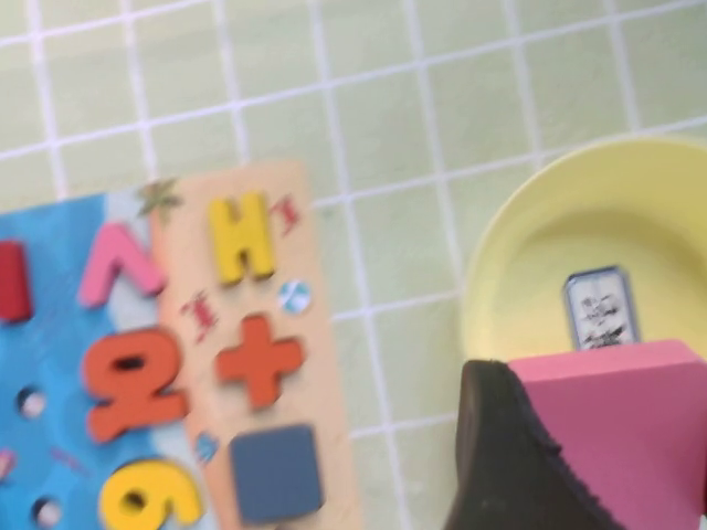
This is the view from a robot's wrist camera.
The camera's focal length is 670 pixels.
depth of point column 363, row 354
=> 11.2 inches.
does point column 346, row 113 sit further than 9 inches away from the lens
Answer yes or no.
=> Yes.
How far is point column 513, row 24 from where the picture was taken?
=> 11.4 inches.
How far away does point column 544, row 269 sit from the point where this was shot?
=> 11.0 inches.
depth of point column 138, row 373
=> 11.1 inches.
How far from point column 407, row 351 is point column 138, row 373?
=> 4.4 inches.
